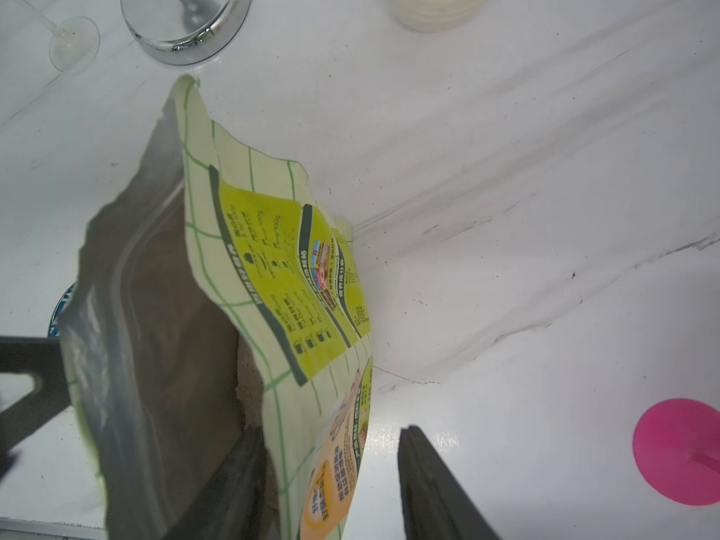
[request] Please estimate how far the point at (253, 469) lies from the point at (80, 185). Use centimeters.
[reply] 40.5 centimeters
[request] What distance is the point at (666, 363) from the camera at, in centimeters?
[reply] 27.0 centimeters
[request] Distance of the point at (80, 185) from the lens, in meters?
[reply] 0.319 meters
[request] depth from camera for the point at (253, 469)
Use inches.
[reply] 3.1 inches
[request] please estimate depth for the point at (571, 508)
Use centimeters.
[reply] 26.3 centimeters
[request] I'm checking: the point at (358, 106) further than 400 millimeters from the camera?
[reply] no
